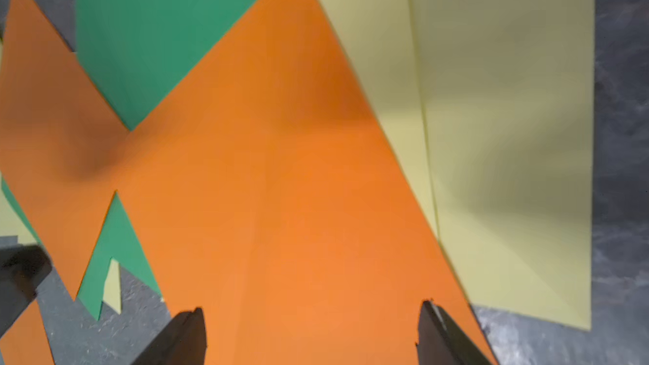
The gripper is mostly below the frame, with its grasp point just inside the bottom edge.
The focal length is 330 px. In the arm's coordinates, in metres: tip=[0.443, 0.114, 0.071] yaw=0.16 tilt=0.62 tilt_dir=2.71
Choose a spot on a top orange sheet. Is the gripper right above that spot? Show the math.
Top orange sheet: pixel (284, 233)
Spot straight below the gripper: (372, 260)
Offset right in the picture: about -0.046 m
Offset up in the picture: about 0.003 m
Picture right, in the arm's axes = (cos(yaw), sin(yaw)) = (cos(0.16), sin(0.16)) = (0.987, 0.159)
Picture up, in the arm's axes = (-sin(yaw), cos(yaw)) = (-0.159, 0.987)
Move = offset right * picture right + offset up * picture up = -0.046 * (0.987, 0.159) + 0.003 * (-0.159, 0.987) = (-0.046, -0.004) m
Target = tip + move = (0.443, 0.114) + (-0.046, -0.004) = (0.397, 0.110) m
Length of the move = sqrt((-0.046)^2 + (-0.004)^2) = 0.046 m
Lined up (within 0.02 m)? 0.046 >= 0.02, so no
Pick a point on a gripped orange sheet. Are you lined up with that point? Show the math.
Gripped orange sheet: pixel (57, 130)
Spot straight below the gripper: (372, 260)
Offset right in the picture: about -0.272 m
Offset up in the picture: about 0.042 m
Picture right, in the arm's axes = (cos(yaw), sin(yaw)) = (cos(0.16), sin(0.16)) = (0.987, 0.159)
Picture up, in the arm's axes = (-sin(yaw), cos(yaw)) = (-0.159, 0.987)
Move = offset right * picture right + offset up * picture up = -0.272 * (0.987, 0.159) + 0.042 * (-0.159, 0.987) = (-0.275, -0.002) m
Target = tip + move = (0.443, 0.114) + (-0.275, -0.002) = (0.168, 0.112) m
Length of the move = sqrt((-0.275)^2 + (-0.002)^2) = 0.275 m
Lined up (within 0.02 m)? 0.275 >= 0.02, so no
